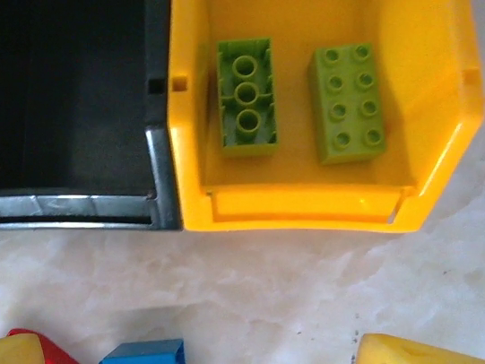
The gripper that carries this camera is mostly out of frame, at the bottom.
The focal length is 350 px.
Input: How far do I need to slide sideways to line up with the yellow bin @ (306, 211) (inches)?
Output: About 2.1 inches right.
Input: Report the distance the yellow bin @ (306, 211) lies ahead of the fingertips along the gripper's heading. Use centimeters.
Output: Roughly 9.1 centimeters.
